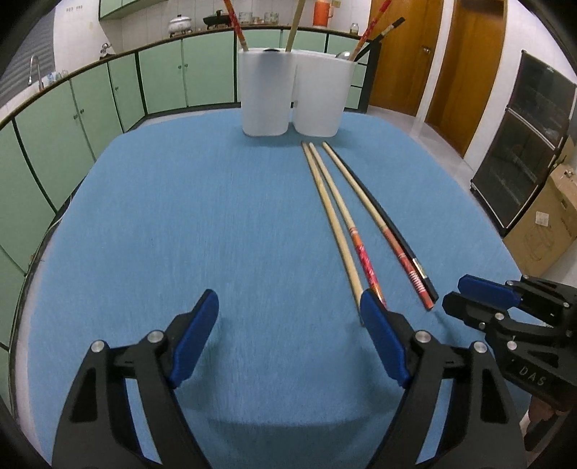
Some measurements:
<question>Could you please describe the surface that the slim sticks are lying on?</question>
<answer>They are lying on a smooth, plain blue surface with rounded corners.</answer>
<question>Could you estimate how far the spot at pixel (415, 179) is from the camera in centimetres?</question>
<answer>Looks like 25.5 centimetres.</answer>
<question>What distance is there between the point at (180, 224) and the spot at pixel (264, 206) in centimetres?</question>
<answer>Estimated: 7.7 centimetres.</answer>
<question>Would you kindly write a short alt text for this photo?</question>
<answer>Black gripper fingers reach over a blue surface with several slim sticks and two white containers on it.</answer>
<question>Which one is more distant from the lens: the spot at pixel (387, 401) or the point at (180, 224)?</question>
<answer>The more distant is the point at (180, 224).</answer>
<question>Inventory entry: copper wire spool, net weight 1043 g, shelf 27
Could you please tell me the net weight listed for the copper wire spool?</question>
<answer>The listed net weight is 1043 g.</answer>
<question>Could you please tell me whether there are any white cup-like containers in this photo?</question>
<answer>Yes, there are.</answer>
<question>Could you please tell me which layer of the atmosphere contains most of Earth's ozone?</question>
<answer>The stratosphere.</answer>
